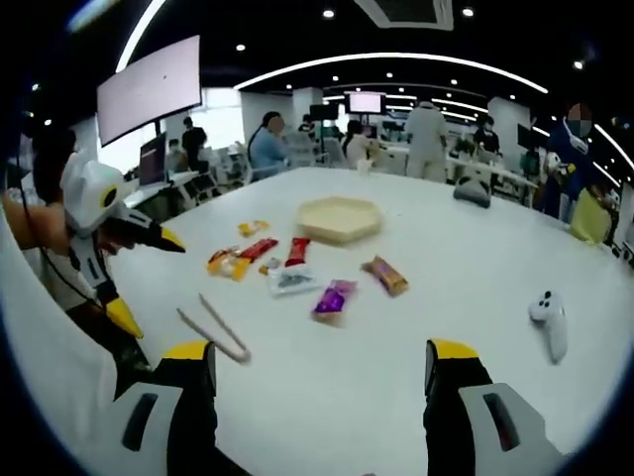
The distance from the camera to the container @ <340, 218> is 53 centimetres.
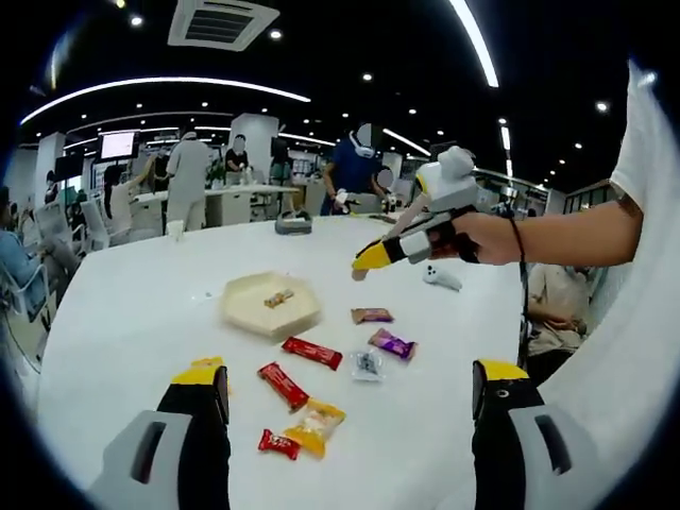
The distance from the camera to the cream hexagonal tray @ <247, 310> is 41 centimetres.
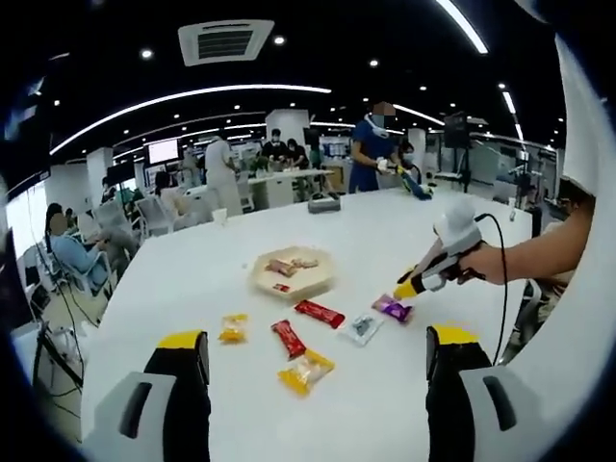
The distance from the camera to the tray @ <289, 279> is 49 centimetres.
